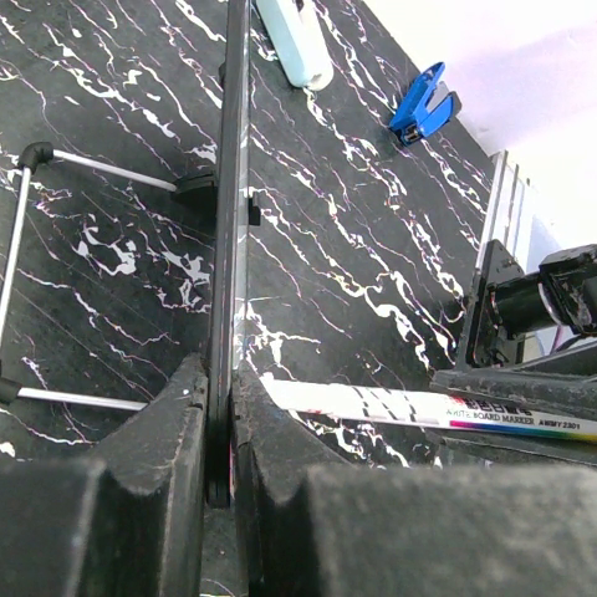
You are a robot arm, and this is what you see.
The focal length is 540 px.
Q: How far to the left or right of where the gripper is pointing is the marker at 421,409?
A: 0.060 meters right, roughly.
